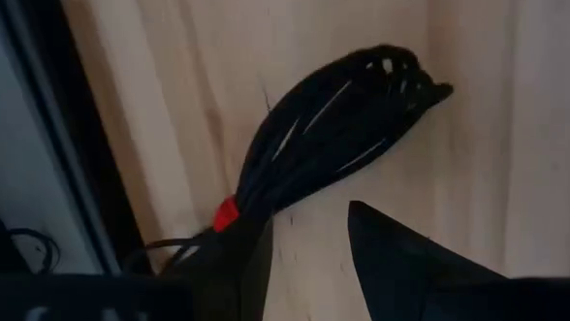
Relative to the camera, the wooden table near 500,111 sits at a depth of 4.0 inches.
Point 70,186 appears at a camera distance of 5.7 inches.
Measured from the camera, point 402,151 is 4.5 inches away.
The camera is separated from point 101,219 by 5.9 inches.
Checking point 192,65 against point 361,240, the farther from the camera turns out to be point 192,65.
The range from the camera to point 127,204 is 6.5 inches.
